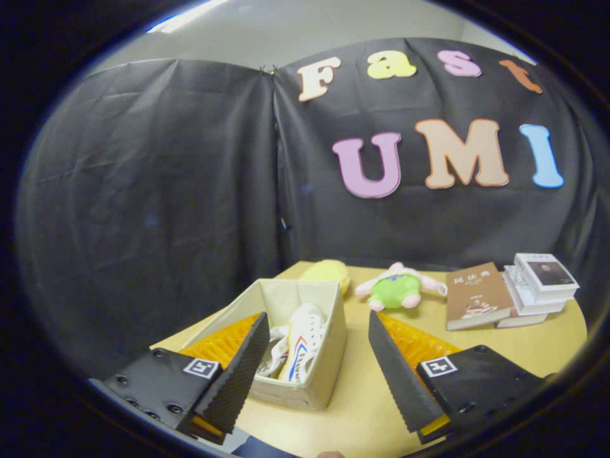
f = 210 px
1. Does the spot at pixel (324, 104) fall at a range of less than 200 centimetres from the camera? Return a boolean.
true
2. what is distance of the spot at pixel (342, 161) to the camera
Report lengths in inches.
I'd say 37.4 inches.
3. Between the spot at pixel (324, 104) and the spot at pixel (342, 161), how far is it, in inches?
About 16.2 inches.
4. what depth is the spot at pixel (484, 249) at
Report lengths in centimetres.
I'd estimate 62.5 centimetres.
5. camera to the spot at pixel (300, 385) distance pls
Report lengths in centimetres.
16.4 centimetres.
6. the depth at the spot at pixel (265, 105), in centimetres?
104.9 centimetres or so.
